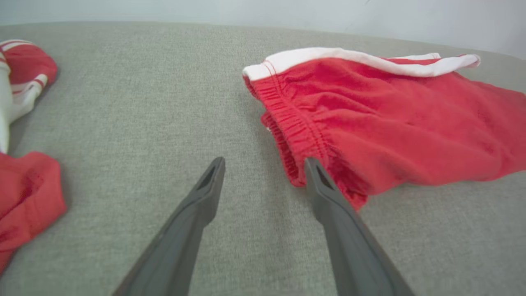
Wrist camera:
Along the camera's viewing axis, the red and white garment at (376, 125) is 4.8 inches out.
